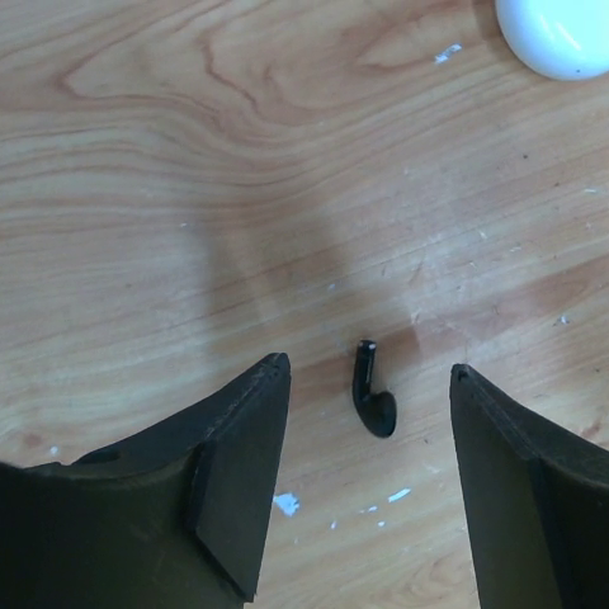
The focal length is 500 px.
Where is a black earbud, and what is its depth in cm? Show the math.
Pixel: (376, 406)
Opposite edges: (356, 349), (386, 436)
Size in pixels = sqrt((386 - 356)**2 + (436 - 349)**2) = 92 px
Physical size ~ 3.2 cm
Distance = focal length * physical size / size in pixels = 500 * 3.2 / 92 = 17.4 cm
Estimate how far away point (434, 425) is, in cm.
18.0
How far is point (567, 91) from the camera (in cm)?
16.0
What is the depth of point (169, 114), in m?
0.143
